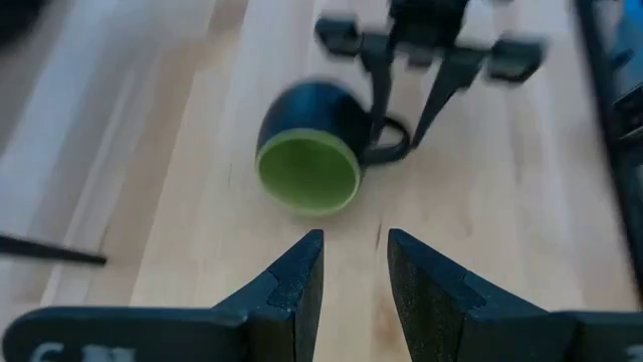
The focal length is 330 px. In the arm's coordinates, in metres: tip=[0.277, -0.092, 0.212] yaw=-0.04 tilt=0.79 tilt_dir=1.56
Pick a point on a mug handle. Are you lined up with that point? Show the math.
Mug handle: at (378, 155)
Going straight down, the gripper lands at: (342, 302)
Error right in the image ~ 0.031 m
Error up in the image ~ 0.109 m
Image right, in the arm's axes = (cos(yaw), sin(yaw)) = (cos(-0.04), sin(-0.04)) = (0.999, -0.040)
Image up, in the arm's axes = (-sin(yaw), cos(yaw)) = (0.040, 0.999)
Move = error right * image right + error up * image up = 0.031 * (0.999, -0.040) + 0.109 * (0.040, 0.999) = (0.035, 0.108) m
Target = tip + move = (0.277, -0.092) + (0.035, 0.108) = (0.312, 0.016) m
Distance to move = sqrt(0.035**2 + 0.108**2) = 0.114 m
Lined up (within 0.02 m)? 0.114 >= 0.02, so no
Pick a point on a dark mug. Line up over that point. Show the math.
Dark mug: at (315, 154)
Going straight down, the gripper lands at: (342, 302)
Error right in the image ~ -0.023 m
Error up in the image ~ 0.117 m
Image right, in the arm's axes = (cos(yaw), sin(yaw)) = (cos(-0.04), sin(-0.04)) = (0.999, -0.040)
Image up, in the arm's axes = (-sin(yaw), cos(yaw)) = (0.040, 0.999)
Move = error right * image right + error up * image up = -0.023 * (0.999, -0.040) + 0.117 * (0.040, 0.999) = (-0.018, 0.118) m
Target = tip + move = (0.277, -0.092) + (-0.018, 0.118) = (0.259, 0.026) m
Distance to move = sqrt((-0.018)**2 + 0.118**2) = 0.119 m
Lined up to begin with (within 0.02 m)? 0.119 >= 0.02, so no
